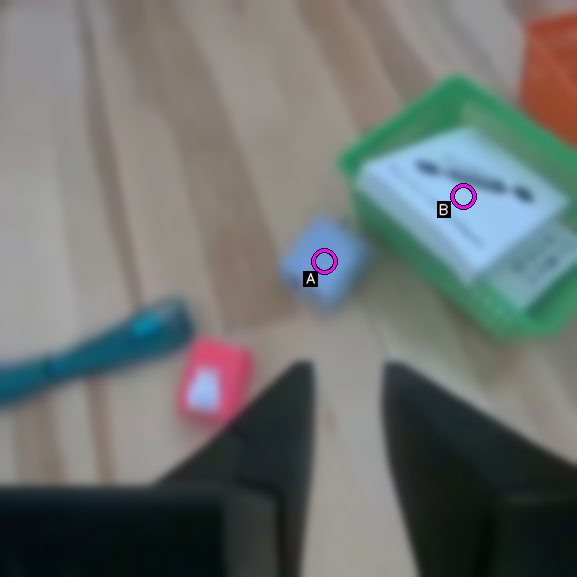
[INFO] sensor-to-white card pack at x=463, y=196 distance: 28.2 cm
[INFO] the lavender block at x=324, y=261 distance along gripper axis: 20.2 cm
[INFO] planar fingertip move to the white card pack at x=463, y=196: 7.8 cm to the right, 0.5 cm up
